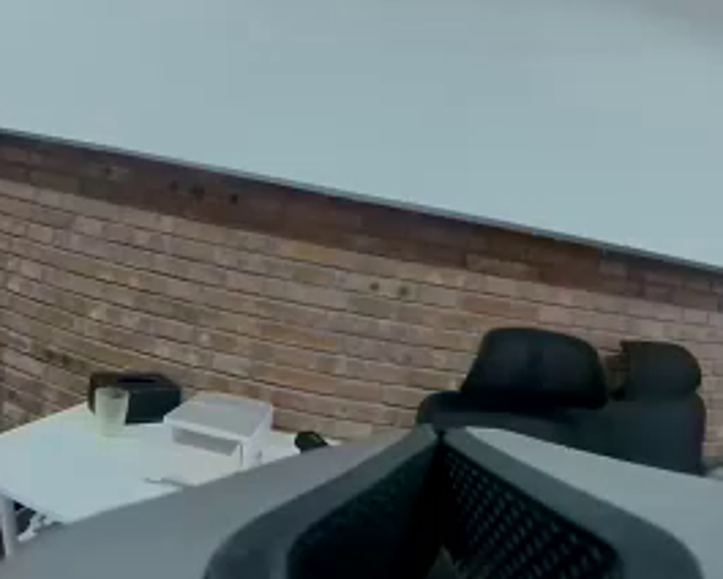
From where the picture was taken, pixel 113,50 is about 100.0 cm away.
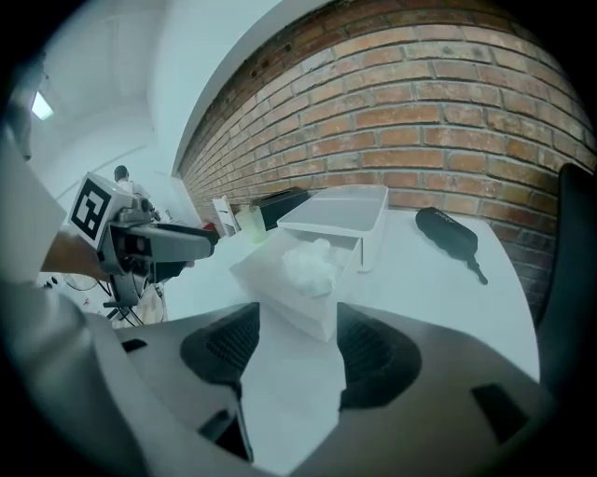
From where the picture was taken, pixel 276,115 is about 43.4 cm away.
